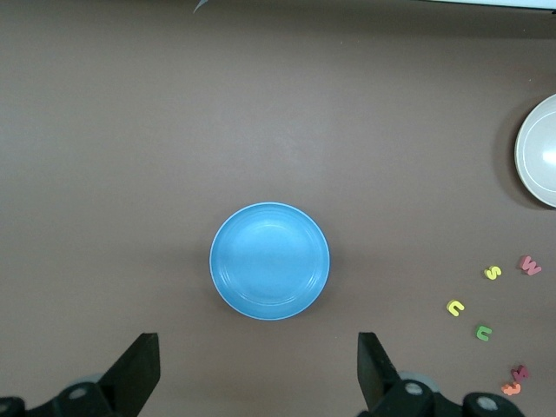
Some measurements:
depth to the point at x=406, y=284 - 23.1 in
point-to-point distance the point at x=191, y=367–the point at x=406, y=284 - 15.9 in
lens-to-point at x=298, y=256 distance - 22.6 in
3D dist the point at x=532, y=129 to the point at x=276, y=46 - 17.7 in
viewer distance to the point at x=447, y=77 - 22.1 in
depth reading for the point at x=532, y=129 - 22.0 in
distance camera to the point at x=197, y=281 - 22.8 in
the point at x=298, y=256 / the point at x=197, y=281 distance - 7.0 in
